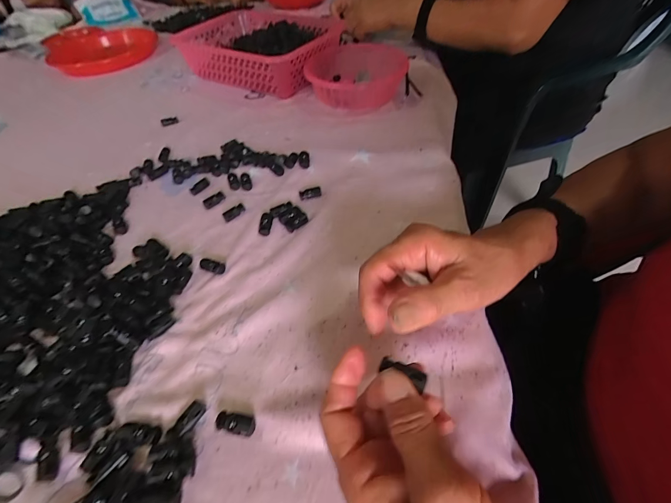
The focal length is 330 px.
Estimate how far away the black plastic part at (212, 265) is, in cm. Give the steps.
Edges: (199, 262), (225, 270)
Physical size ≈ 2.7 cm
Size in pixels = sqrt((225 - 199)^2 + (270 - 262)^2) = 27 px
Depth = focal length * physical size / size in pixels = 330 * 2.7 / 27 = 33.0 cm
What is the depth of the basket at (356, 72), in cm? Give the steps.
Edges: (303, 71), (408, 71)
Physical size ≈ 18.4 cm
Size in pixels = 408 - 303 = 105 px
Depth = focal length * physical size / size in pixels = 330 * 18.4 / 105 = 57.8 cm
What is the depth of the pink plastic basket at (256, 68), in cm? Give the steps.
Edges: (172, 36), (316, 53)
Physical size ≈ 29.1 cm
Size in pixels = sqrt((316 - 172)^2 + (53 - 36)^2) = 145 px
Depth = focal length * physical size / size in pixels = 330 * 29.1 / 145 = 66.2 cm
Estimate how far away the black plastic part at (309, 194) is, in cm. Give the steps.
Edges: (298, 195), (321, 191)
Physical size ≈ 2.9 cm
Size in pixels = sqrt((321 - 298)^2 + (195 - 191)^2) = 23 px
Depth = focal length * physical size / size in pixels = 330 * 2.9 / 23 = 41.6 cm
